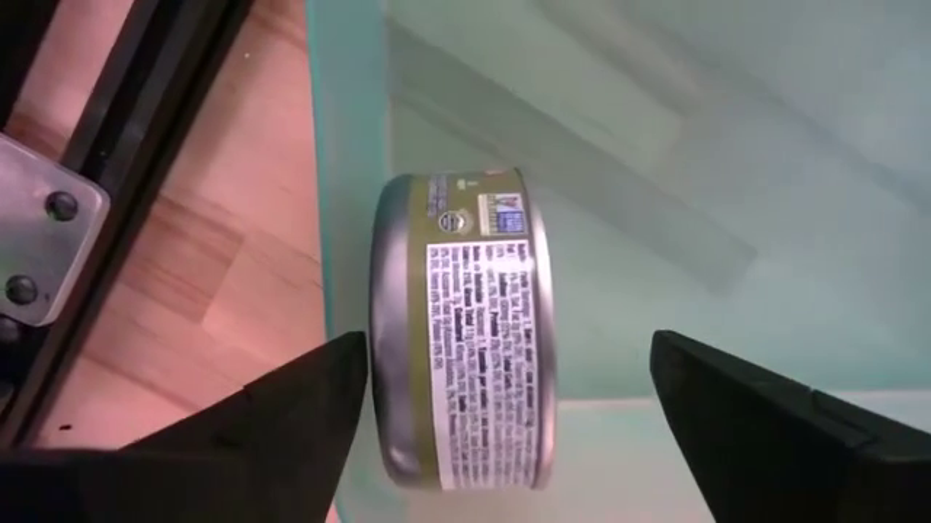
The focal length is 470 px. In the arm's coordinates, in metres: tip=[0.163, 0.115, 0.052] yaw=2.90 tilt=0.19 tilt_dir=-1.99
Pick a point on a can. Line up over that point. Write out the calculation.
Can: at (464, 333)
Going straight down, the gripper lands at: (513, 348)
Error right in the picture ≈ -0.012 m
Error up in the picture ≈ 0.008 m
Picture right, in the arm's axes = (cos(yaw), sin(yaw)) = (cos(2.90), sin(2.90)) = (-0.971, 0.239)
Picture up, in the arm's axes = (-sin(yaw), cos(yaw)) = (-0.239, -0.971)
Move = error right × picture right + error up × picture up = -0.012 × (-0.971, 0.239) + 0.008 × (-0.239, -0.971) = (0.010, -0.011) m
Target = tip + move = (0.163, 0.115) + (0.010, -0.011) = (0.173, 0.104) m
Length of the move = √(0.010² + (-0.011)²) = 0.015 m
Already lined up (within 0.02 m)? 0.015 < 0.02, so yes
